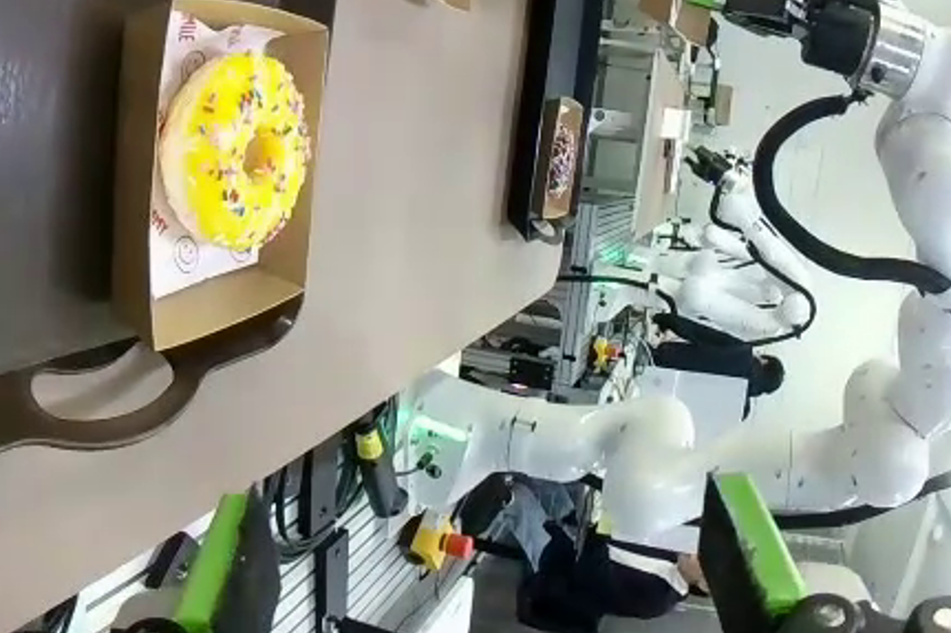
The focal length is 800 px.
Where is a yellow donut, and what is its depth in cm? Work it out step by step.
Position in the image: (232, 153)
Endpoints: (234, 54), (234, 248)
Size in the image = 248 - 54 = 194 px
Actual size: about 8.7 cm
Distance = focal length * actual size / size in the image = 800 * 8.7 / 194 = 35.9 cm
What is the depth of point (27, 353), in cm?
27.4
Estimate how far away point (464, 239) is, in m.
0.780
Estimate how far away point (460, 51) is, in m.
0.686
